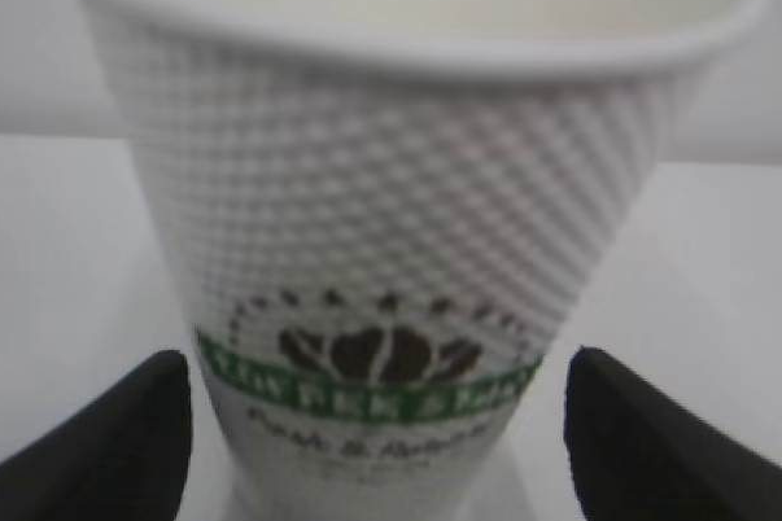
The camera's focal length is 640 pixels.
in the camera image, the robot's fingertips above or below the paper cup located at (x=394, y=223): below
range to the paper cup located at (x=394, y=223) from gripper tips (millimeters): 64
